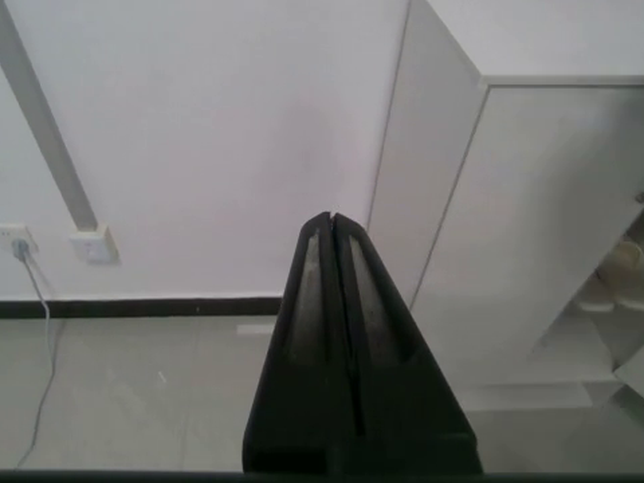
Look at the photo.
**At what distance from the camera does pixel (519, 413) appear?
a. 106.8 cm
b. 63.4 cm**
a

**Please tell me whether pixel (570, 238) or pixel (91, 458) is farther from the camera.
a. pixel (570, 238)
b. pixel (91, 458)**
b

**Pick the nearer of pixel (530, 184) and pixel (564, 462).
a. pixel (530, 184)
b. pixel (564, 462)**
a

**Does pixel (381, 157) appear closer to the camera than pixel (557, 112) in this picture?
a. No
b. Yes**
a

